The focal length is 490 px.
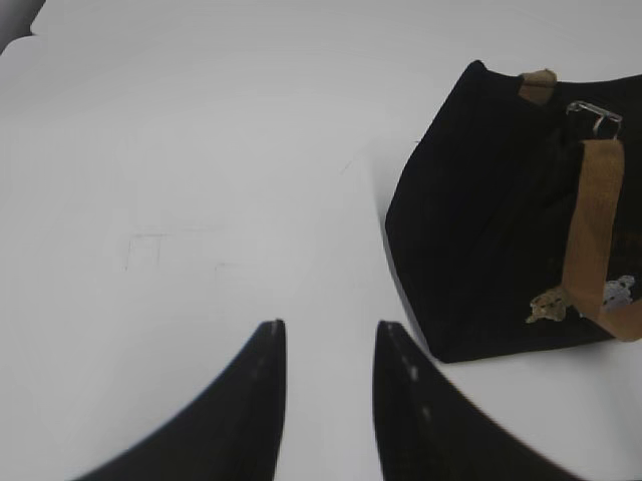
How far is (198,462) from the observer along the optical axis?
0.211ft

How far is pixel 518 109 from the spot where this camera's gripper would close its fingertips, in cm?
14.0

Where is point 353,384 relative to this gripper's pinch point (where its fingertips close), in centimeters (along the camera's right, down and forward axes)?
(1.3, 5.1, 14.1)

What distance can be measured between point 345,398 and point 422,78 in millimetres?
304

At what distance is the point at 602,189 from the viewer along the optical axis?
199 millimetres

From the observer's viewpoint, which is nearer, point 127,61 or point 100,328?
point 100,328

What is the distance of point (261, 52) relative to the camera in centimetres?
46.0

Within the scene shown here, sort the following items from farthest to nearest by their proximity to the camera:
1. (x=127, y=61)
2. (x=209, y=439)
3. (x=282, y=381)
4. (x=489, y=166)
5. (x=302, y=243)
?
(x=127, y=61), (x=302, y=243), (x=489, y=166), (x=282, y=381), (x=209, y=439)

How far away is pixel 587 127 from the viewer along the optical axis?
0.20 metres

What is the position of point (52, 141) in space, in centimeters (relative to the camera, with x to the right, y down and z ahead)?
(-19.7, -6.2, 36.0)

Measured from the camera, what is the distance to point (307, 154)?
37.2cm

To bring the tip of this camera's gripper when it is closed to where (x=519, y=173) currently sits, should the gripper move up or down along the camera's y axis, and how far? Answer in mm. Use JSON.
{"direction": "up", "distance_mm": 55}

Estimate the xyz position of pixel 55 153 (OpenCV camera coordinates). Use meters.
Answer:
(-0.191, -0.052, 0.353)

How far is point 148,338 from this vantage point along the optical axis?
0.27 m

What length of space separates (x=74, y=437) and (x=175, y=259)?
0.356ft

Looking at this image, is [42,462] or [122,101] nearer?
[42,462]

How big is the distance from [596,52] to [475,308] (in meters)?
0.37

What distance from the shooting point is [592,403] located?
0.868 feet

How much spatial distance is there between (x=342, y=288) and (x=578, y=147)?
153 millimetres

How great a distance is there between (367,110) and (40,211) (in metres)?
0.25

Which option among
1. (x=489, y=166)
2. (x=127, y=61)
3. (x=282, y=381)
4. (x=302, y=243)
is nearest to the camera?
(x=282, y=381)

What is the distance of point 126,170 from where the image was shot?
347mm

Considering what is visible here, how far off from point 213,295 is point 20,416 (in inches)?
4.25

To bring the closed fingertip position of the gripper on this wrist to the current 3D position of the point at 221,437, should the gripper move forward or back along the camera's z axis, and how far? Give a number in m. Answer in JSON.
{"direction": "back", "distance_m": 0.049}

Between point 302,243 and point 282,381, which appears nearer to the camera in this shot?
point 282,381

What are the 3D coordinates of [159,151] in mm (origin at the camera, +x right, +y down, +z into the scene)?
(-120, -55, 363)

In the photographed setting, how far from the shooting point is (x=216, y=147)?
14.54 inches
